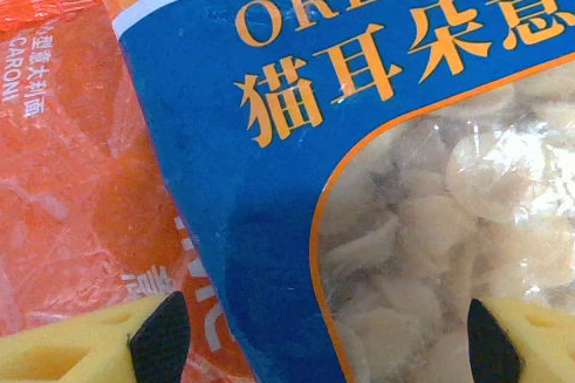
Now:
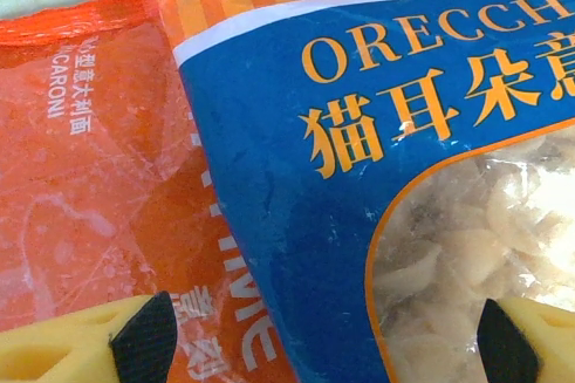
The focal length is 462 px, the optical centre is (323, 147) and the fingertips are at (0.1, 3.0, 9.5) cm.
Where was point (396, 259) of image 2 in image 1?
[343, 230]
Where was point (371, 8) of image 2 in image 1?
out of view
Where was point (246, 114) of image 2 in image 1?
[182, 84]
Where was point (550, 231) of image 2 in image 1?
[509, 194]
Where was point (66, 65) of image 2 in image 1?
[22, 47]
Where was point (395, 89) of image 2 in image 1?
[333, 48]
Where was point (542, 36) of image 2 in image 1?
out of view
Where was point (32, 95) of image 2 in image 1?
out of view
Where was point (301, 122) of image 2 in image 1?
[237, 89]
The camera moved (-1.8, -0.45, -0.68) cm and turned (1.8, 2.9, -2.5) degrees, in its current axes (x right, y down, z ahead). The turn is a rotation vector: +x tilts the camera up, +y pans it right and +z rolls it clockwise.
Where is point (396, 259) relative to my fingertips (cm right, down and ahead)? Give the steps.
Match in image 1: (343, 230)
Lens distortion: small
Without the rotation = (343, 230) rotated by (-1.8, -2.9, 2.5) degrees = (316, 245)
Parallax in x = 316 - 396 = -80 px
Pixels from centre = 316 - 323 = -7 px
Depth = (focal length * move right - pixels from centre * move ahead) / parallax = (462 * (-1.8) - (-7) * (-0.68)) / (-80) = (-831.6 - 4.76) / (-80) = -836.36 / (-80) = 10.5 cm
Right of the camera = (x - centre x) * depth / focal length = (396 - 323) * 10.5 / 462 = 1.7 cm
Down from the camera = (y - centre y) * depth / focal length = (259 - 147) * 10.5 / 462 = 2.5 cm
Offset = (right, down, depth) - fingertips = (1.7, 2.5, 10.5) - (0.1, 3.0, 9.5) = (1.6, -0.5, 1.0) cm
Would closing now pinch that exact spot? maybe
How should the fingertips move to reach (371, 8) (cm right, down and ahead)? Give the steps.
Match in image 1: out of view, so can't triangulate
Estimated depth: about 11.1 cm
Right of the camera = (x - centre x) * depth / focal length = (371 - 323) * 11.1 / 462 = 1.2 cm
Down from the camera = (y - centre y) * depth / focal length = (8 - 147) * 11.1 / 462 = -3.3 cm
Offset = (right, down, depth) - fingertips = (1.2, -3.3, 11.1) - (0.1, 3.0, 9.5) = (1.1, -6.3, 1.6) cm
Would closing now pinch that exact spot? no
